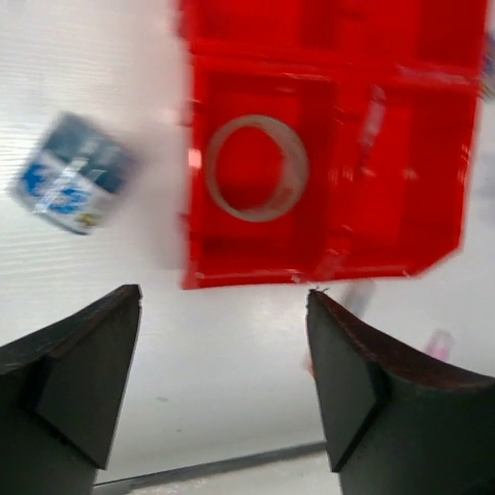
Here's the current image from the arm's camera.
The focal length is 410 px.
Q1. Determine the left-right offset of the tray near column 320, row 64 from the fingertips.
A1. 6.4 cm right.

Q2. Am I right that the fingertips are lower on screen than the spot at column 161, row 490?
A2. No.

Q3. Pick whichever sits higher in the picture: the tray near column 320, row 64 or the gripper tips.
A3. The tray near column 320, row 64.

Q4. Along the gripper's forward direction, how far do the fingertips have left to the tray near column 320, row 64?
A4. Approximately 20.5 cm.

